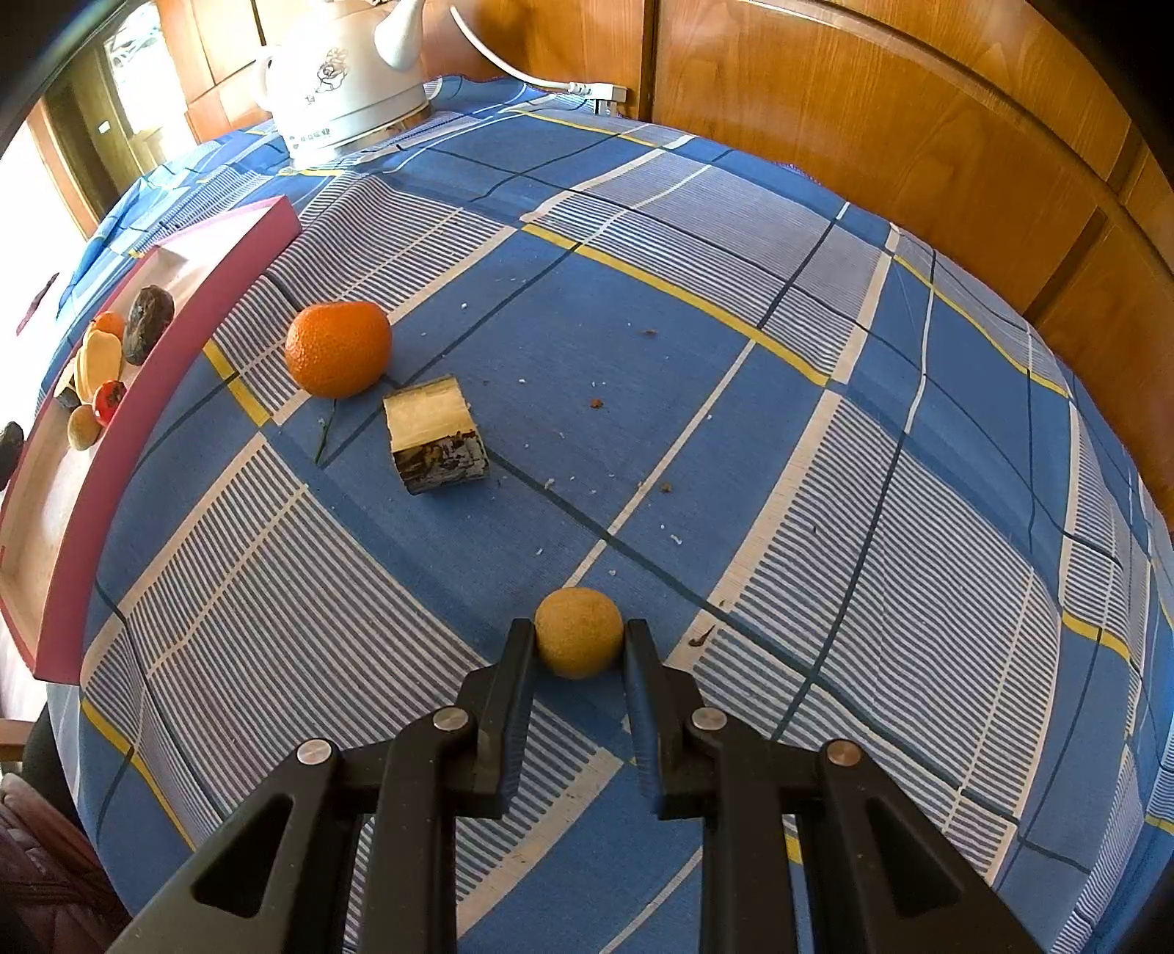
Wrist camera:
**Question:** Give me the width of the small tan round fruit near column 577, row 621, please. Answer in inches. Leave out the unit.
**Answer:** 0.9

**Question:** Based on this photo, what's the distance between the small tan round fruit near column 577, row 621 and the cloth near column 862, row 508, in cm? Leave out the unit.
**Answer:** 11.1

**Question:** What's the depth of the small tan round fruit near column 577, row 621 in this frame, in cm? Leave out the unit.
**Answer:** 11.0

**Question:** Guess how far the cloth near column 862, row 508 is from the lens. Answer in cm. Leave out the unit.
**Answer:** 14.0

